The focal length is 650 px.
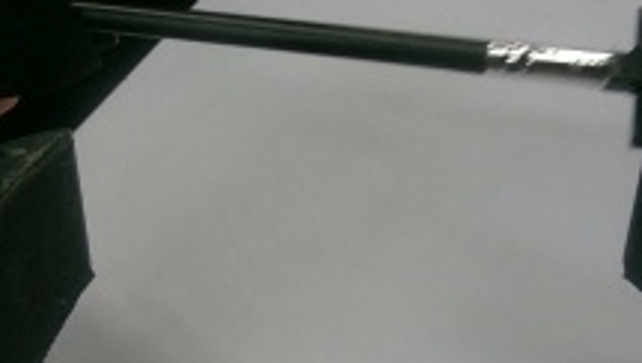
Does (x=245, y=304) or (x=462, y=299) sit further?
(x=245, y=304)

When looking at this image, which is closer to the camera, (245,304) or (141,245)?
(245,304)

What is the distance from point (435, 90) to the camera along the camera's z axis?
29.9 centimetres

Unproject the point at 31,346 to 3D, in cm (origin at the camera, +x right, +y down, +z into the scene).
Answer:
(-3.5, 2.0, 7.7)

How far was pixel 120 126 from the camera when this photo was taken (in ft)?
1.409

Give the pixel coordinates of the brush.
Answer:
(512, 55)

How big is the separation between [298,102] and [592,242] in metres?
0.179

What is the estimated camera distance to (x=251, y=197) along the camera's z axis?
31.7 centimetres

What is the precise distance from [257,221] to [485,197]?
0.109 m

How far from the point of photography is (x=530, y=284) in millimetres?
214

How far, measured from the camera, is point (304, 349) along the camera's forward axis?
0.244 m

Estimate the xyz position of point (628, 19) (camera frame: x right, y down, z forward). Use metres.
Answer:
(0.127, -0.067, 0.266)

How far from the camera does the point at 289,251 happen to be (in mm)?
280

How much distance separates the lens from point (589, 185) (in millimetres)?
227

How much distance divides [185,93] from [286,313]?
0.671 feet

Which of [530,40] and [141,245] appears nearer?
[530,40]

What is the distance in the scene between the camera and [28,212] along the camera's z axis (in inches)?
3.10
